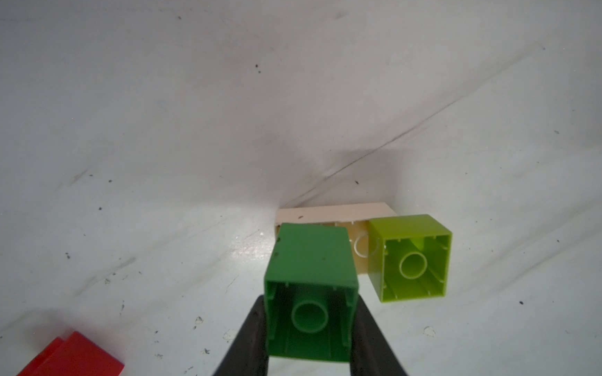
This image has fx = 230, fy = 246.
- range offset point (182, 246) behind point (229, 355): 7 cm
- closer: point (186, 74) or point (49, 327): point (186, 74)
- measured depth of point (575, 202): 14 cm
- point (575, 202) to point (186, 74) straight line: 24 cm
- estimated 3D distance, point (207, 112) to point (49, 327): 16 cm
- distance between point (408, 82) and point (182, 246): 16 cm
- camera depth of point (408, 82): 12 cm
